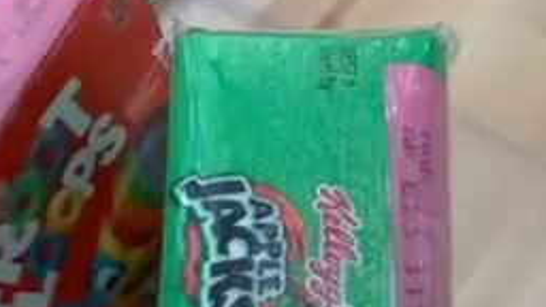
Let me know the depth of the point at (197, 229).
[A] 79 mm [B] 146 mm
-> [A]
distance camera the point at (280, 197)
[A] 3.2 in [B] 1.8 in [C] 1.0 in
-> [A]
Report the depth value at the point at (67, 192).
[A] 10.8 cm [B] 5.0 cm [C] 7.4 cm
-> [A]
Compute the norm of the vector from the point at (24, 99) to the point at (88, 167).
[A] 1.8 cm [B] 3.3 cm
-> [A]
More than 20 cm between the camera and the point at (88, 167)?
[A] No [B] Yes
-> [A]
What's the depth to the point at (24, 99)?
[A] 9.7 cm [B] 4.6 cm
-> [A]
